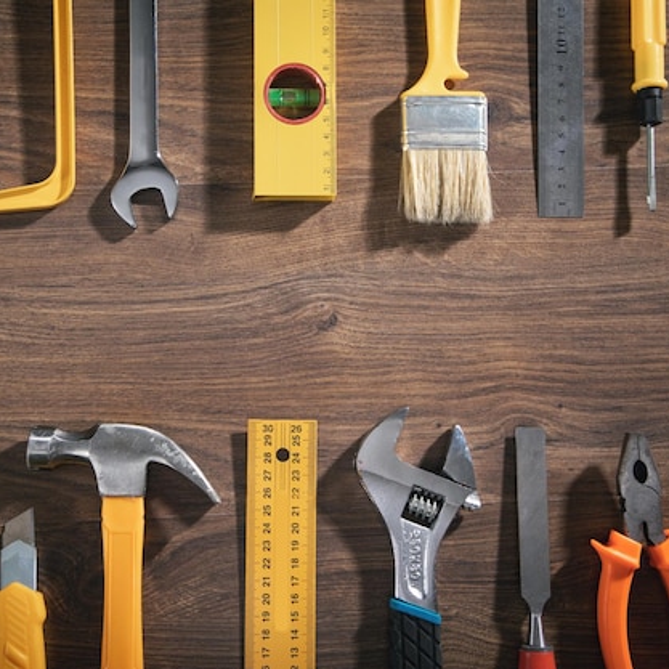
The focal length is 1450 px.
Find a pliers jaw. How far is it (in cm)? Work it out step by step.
Position in the image: (640, 491)
Opposite edges: (632, 435), (647, 543)
Apparent size = √((647 − 632)² + (543 − 435)²) = 109 px
Physical size ≈ 6.0 cm
Distance = focal length × physical size ÷ apparent size = 1450 × 6.0 ÷ 109 = 79.8 cm
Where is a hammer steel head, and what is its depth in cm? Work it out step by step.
Position in the image: (114, 456)
Opposite edges: (28, 441), (202, 472)
Apparent size = √((202 − 28)² + (472 − 441)²) = 177 px
Physical size ≈ 9.9 cm
Distance = focal length × physical size ÷ apparent size = 1450 × 9.9 ÷ 177 = 81.1 cm
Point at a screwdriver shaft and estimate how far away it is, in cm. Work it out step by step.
Position in the image: (652, 167)
Opposite edges: (650, 125), (652, 210)
Apparent size = √((652 − 650)² + (210 − 125)²) = 85 px
Physical size ≈ 4.8 cm
Distance = focal length × physical size ÷ apparent size = 1450 × 4.8 ÷ 85 = 81.9 cm
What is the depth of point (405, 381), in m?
0.825
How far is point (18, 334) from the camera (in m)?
0.830
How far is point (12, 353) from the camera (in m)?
0.830
